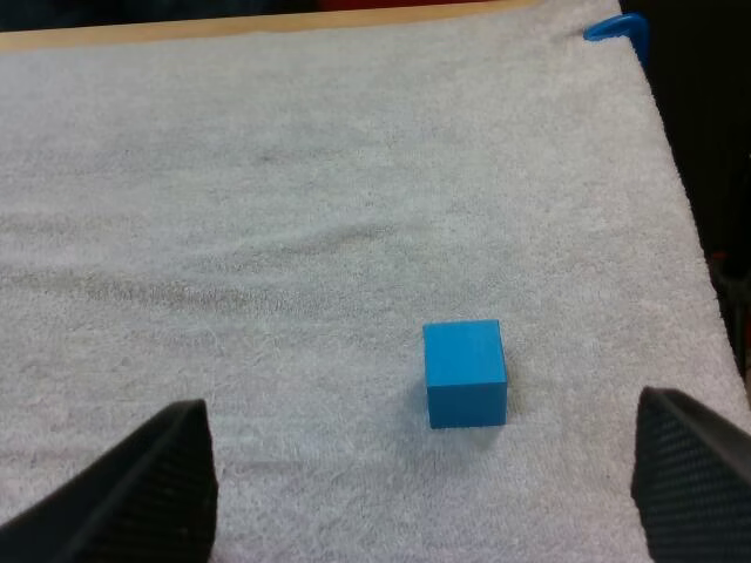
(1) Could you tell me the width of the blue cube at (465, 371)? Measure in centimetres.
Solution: ~3.8 centimetres
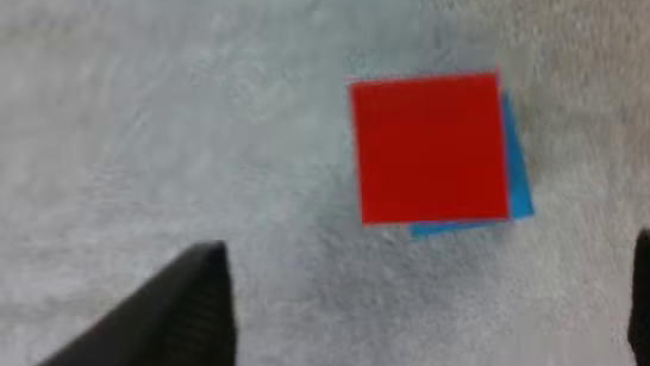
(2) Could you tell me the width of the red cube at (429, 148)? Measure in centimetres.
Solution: ~3.7 centimetres
